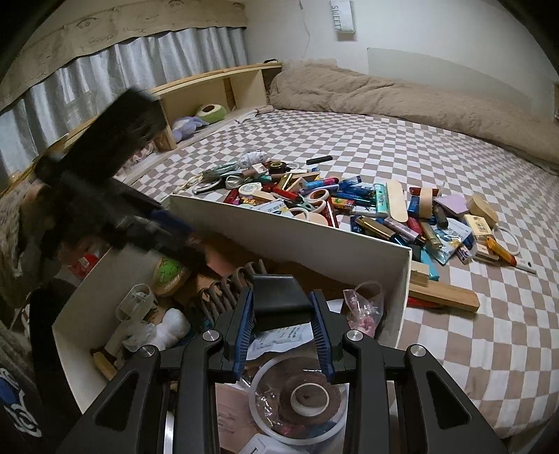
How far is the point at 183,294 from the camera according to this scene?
236 mm

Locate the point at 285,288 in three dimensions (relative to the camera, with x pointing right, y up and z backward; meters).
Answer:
(0.002, -0.027, -0.118)

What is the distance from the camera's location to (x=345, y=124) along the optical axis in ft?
2.66

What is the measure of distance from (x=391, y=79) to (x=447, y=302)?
120.8cm

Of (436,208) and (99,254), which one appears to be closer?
(436,208)

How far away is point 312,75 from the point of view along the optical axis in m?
0.94

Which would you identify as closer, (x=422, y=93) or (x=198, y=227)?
(x=198, y=227)

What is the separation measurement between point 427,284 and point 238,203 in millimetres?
364

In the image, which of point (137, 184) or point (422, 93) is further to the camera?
point (422, 93)

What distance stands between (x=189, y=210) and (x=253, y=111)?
0.96 meters

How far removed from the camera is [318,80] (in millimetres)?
932

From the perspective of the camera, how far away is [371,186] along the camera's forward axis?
1.274ft

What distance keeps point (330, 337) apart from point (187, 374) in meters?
0.05

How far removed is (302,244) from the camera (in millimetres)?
208

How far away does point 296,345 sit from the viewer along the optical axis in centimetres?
14.5

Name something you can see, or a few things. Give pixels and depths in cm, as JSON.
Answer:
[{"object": "checked bedsheet", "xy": [454, 332], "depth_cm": 17.7}, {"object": "black block", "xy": [280, 302], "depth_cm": 10.7}]

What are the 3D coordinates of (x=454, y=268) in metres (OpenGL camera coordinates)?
(0.261, -0.042, -0.246)

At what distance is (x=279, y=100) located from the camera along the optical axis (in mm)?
1058
